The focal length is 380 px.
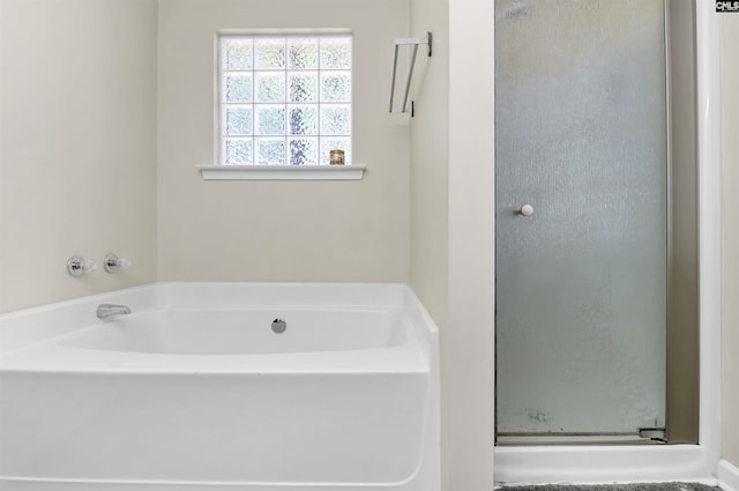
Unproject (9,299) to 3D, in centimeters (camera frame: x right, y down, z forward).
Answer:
(-106, 16, 113)

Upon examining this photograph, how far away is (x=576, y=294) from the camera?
1.30 m

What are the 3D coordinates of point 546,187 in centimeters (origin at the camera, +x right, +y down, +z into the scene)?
(60, -20, 130)

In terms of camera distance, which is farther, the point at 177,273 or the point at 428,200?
the point at 177,273

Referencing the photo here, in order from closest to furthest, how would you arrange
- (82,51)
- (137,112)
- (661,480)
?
(661,480) < (82,51) < (137,112)

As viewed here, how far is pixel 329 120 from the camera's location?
6.82ft

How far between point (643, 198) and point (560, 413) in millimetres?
779

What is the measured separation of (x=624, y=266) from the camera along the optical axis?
130cm

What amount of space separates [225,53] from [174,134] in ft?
1.69

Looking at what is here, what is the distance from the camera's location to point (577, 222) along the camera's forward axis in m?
1.30

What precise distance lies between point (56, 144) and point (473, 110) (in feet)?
4.47

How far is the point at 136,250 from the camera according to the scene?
5.85ft

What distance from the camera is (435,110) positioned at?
1123 mm

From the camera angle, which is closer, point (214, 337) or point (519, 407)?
point (519, 407)

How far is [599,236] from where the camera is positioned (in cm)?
130

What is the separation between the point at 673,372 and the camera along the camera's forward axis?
128 cm

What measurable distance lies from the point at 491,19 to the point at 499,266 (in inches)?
29.3

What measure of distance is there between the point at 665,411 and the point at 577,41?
1284mm

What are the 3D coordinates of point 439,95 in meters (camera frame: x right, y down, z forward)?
(0.19, -0.41, 1.06)

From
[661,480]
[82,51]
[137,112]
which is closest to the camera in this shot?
[661,480]

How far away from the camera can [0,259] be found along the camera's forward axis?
109cm

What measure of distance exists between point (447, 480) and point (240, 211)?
1.53m

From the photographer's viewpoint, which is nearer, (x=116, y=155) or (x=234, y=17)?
(x=116, y=155)
